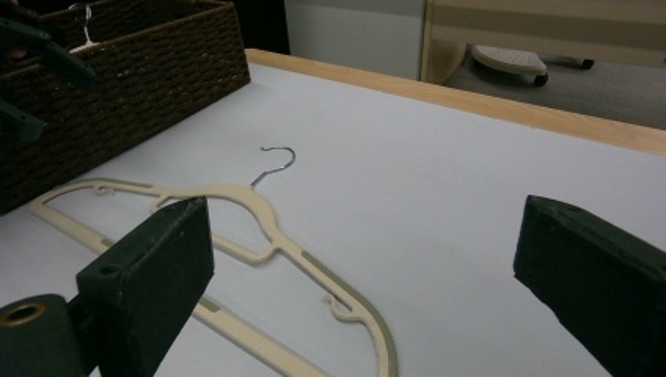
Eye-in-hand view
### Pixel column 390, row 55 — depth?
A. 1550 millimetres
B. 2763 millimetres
A.

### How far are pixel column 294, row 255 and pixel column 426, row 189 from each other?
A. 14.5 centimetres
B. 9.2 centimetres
A.

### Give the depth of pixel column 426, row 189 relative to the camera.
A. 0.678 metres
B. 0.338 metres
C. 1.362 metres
B.

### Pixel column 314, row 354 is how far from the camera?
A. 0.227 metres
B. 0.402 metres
A.

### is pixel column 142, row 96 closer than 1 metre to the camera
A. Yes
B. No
A.

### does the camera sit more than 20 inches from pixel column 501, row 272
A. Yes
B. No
B.

